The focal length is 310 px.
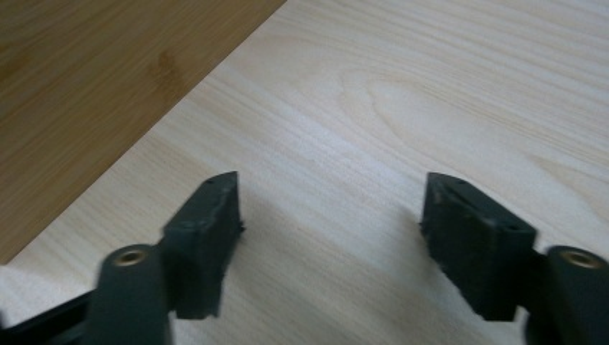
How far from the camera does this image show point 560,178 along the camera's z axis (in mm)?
115

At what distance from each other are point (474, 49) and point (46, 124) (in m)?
0.171

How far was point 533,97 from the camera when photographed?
132mm

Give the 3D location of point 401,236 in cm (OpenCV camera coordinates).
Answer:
(3.4, 2.2, 10.7)

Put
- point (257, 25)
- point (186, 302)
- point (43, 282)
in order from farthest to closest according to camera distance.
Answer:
1. point (257, 25)
2. point (43, 282)
3. point (186, 302)

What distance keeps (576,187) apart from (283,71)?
0.405ft

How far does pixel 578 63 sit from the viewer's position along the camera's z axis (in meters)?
0.140

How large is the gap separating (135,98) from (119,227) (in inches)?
1.85

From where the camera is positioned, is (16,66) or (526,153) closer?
(16,66)

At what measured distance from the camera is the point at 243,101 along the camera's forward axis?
0.133m

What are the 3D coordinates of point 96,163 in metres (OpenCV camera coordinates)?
(-0.075, -0.004, 0.113)

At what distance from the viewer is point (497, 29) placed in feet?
0.497

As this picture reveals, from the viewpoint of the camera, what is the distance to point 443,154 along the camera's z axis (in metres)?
0.120

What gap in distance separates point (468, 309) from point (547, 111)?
90mm

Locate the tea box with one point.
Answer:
(92, 79)

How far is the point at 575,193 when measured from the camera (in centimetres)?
11.2

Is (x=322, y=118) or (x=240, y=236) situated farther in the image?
(x=322, y=118)

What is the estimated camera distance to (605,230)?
10.6 cm
